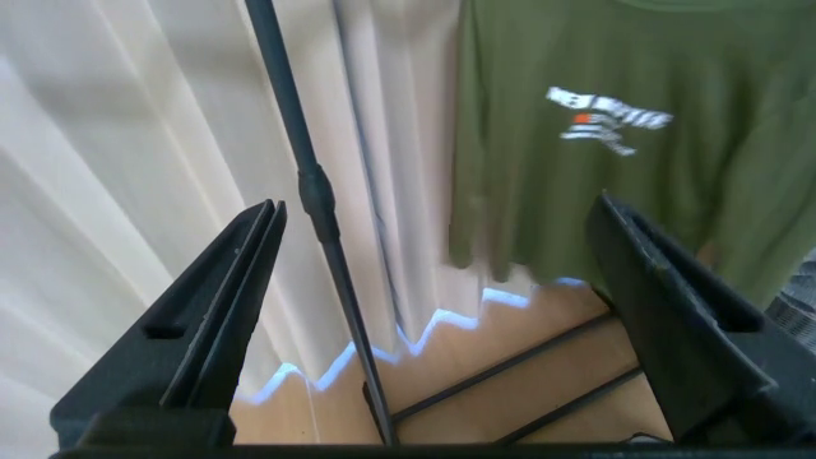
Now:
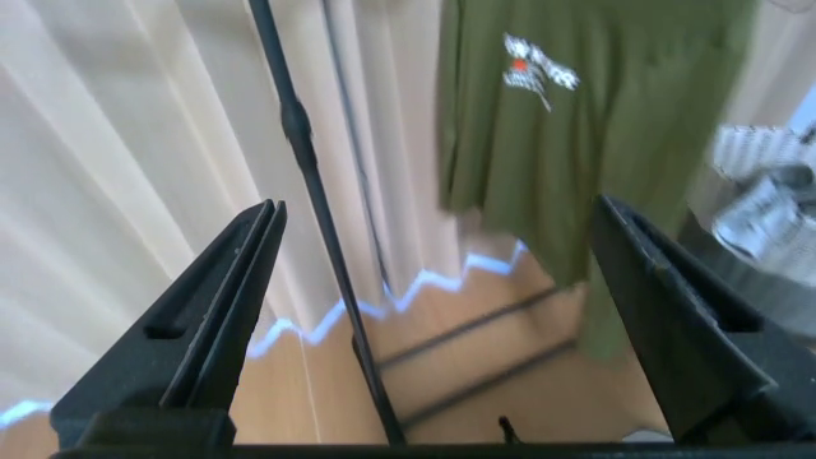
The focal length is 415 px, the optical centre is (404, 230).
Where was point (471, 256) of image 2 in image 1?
[486, 291]
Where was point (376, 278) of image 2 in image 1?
[390, 321]
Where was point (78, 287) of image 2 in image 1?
[63, 347]
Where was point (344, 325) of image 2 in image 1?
[355, 372]
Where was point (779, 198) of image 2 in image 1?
out of view
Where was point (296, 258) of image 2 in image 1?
[301, 299]
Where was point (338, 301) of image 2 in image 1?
[348, 345]
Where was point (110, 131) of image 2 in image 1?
[96, 185]
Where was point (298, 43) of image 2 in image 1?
[310, 83]
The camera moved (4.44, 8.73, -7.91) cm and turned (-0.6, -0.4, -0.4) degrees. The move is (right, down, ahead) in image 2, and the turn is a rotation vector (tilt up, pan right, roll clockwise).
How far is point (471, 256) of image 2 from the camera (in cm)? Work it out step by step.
Match in image 1: (486, 291)
Lens distortion: small
With the camera's turn undone = (486, 291) rotated by (0.6, 0.4, 0.4) degrees = (488, 287)
Parallax in y = 287 - 256 = 31 px
Pixels from centre = 287 - 230 = 57 px
Depth = (focal length * move down - pixels from centre * move ahead) / parallax = (415 * 8.73 - 57 * (-7.91)) / 31 = (3622.95 - (-450.87)) / 31 = 4073.82 / 31 = 131.4 cm
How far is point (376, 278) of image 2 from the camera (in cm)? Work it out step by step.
Match in image 1: (390, 321)
Lens distortion: small
With the camera's turn undone = (390, 321) rotated by (0.6, 0.4, 0.4) degrees = (392, 316)
Parallax in y = 316 - 278 = 38 px
Pixels from centre = 316 - 230 = 86 px
Depth = (focal length * move down - pixels from centre * move ahead) / parallax = (415 * 8.73 - 86 * (-7.91)) / 38 = (3622.95 - (-680.26)) / 38 = 4303.21 / 38 = 113.2 cm
